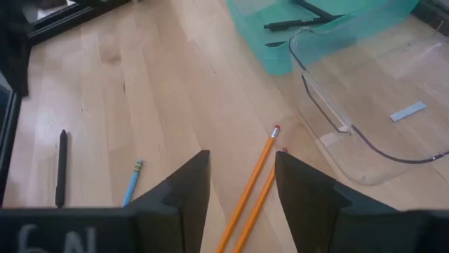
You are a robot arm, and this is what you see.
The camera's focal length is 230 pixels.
Is pulling the orange pencil located at [250, 185] to the left in the photo a way to move it away from the light-blue pencil located at [139, 162]?
no

Suppose a toss meant for the orange pencil located at [250, 185] hit the light-blue pencil located at [139, 162] instead. Did it go wide to the right or left of the target, as seen by the camera?
left

